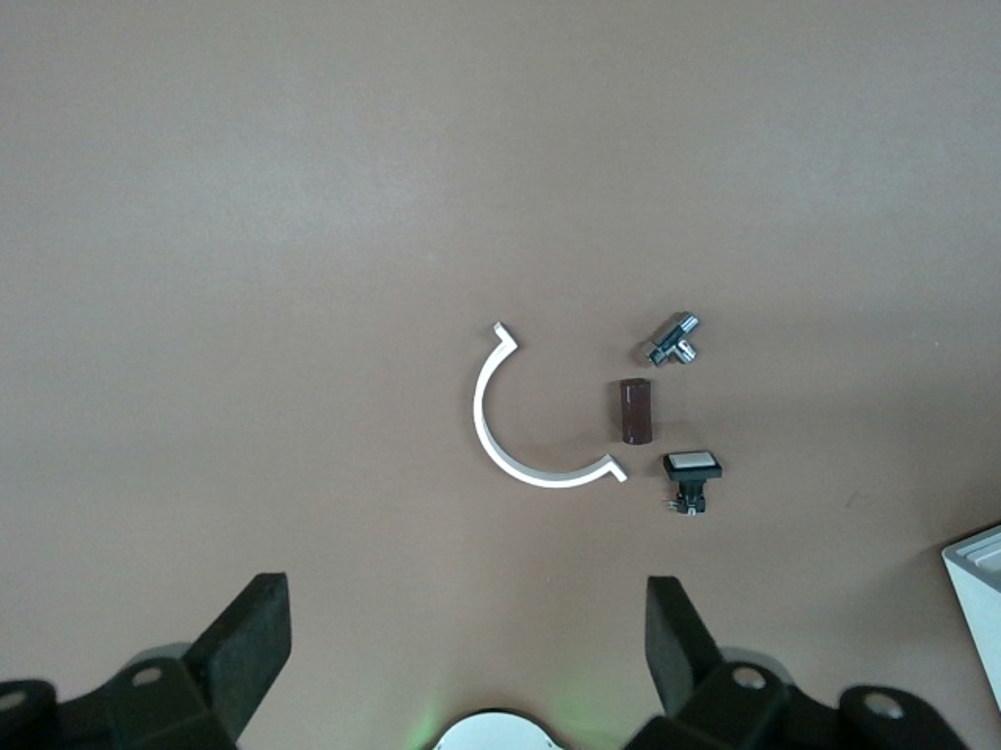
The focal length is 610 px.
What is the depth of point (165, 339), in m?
0.60
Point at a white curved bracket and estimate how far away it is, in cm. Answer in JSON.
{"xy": [606, 464], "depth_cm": 60.0}
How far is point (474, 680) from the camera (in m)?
0.68
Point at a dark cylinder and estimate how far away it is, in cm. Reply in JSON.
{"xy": [634, 391], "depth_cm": 58.1}
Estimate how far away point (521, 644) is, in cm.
66.9
